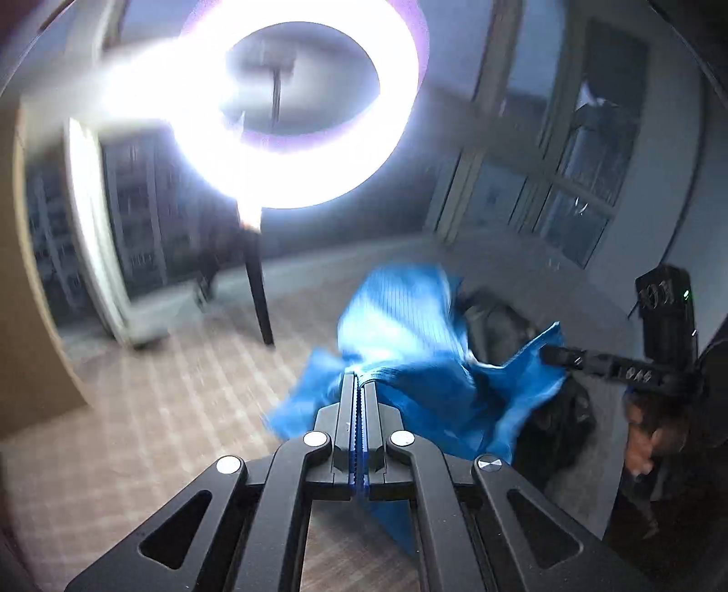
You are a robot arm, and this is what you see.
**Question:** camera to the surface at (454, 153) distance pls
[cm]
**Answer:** That's 68.6 cm.

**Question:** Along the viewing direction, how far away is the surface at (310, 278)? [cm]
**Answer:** It's roughly 56.5 cm from the lens.

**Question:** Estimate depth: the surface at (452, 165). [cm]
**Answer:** Roughly 71.7 cm.

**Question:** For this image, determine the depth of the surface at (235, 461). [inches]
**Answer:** 2.5 in or so.

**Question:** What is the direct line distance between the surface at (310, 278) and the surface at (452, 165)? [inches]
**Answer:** Looks like 21.2 in.

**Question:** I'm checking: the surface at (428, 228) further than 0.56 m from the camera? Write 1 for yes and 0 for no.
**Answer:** 1

